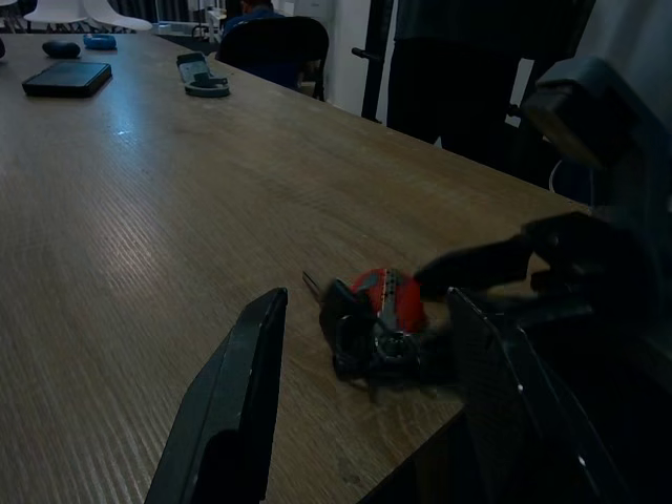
### In this picture, how far from the camera is the keys near 379,316 (millimetres)? Return JSON.
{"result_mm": 222}

### Depth ordering question: point 456,188 in front of point 111,460 relative to the camera? Return JSON.
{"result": false}

### How much distance separates the camera from point 165,233 (millimetres)? Return JSON.
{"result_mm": 299}

